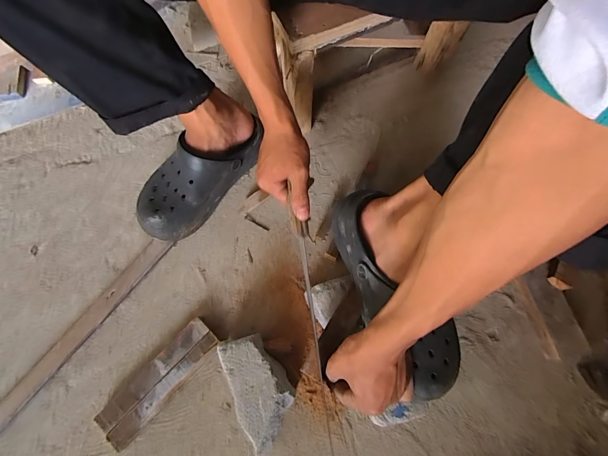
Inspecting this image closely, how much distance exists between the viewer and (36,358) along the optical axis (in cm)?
49.5

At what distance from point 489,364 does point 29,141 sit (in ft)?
3.019

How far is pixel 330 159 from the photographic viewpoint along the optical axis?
23.94 inches

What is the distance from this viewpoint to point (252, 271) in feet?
1.795

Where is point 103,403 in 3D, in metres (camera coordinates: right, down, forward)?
(-0.312, 0.273, 0.486)

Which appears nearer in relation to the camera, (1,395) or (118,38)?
(118,38)

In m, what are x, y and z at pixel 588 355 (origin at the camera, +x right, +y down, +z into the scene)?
(0.429, 0.192, 0.498)

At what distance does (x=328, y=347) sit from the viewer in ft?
1.385

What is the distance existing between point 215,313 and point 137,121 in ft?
1.037

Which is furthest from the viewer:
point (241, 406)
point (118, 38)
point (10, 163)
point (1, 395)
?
point (10, 163)

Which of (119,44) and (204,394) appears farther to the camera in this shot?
(204,394)

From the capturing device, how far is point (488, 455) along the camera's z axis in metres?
0.481

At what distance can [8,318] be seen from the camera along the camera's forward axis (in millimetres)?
514

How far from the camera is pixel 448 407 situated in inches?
19.49

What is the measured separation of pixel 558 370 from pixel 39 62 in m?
0.839

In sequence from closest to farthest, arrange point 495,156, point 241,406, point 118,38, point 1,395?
point 495,156
point 118,38
point 241,406
point 1,395

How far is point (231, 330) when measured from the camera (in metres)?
0.521

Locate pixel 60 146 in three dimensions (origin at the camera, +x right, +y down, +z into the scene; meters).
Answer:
(-0.476, -0.159, 0.608)

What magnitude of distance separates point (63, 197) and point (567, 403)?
2.986ft

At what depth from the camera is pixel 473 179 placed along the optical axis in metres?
0.206

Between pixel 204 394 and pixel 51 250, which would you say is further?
pixel 51 250

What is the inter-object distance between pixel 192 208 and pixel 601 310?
26.76 inches

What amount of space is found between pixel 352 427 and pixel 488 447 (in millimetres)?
201
